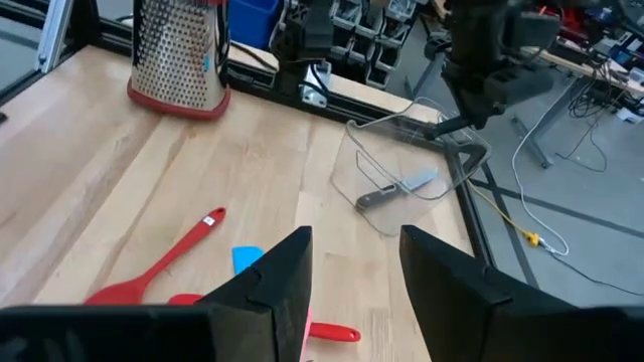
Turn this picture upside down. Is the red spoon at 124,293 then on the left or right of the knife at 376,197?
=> Right
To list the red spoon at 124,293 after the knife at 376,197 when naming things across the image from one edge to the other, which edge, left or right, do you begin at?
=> Right
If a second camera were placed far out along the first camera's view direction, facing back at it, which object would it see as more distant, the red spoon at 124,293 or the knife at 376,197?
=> The red spoon
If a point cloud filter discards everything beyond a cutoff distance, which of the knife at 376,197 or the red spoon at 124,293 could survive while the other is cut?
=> The red spoon
